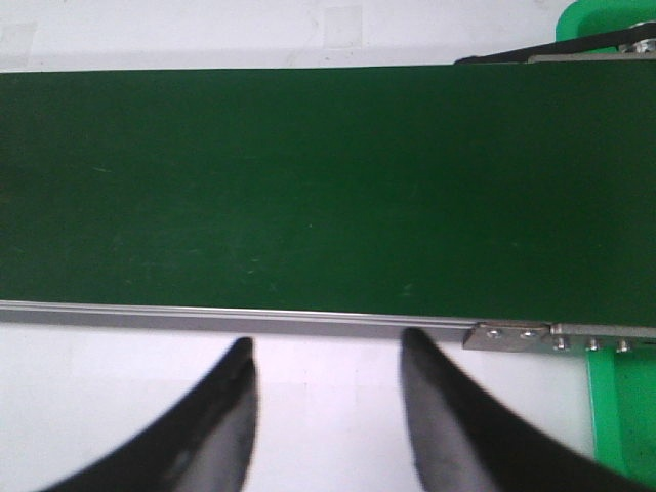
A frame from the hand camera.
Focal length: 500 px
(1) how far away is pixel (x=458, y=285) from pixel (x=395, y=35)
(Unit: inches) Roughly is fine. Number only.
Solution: 9
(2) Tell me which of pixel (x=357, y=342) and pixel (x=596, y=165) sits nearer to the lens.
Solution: pixel (x=596, y=165)
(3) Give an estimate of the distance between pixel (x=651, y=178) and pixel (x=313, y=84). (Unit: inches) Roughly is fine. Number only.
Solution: 7
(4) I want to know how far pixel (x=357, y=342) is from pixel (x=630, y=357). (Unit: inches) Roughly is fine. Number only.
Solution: 6
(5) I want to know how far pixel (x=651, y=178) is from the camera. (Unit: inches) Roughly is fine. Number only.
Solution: 10
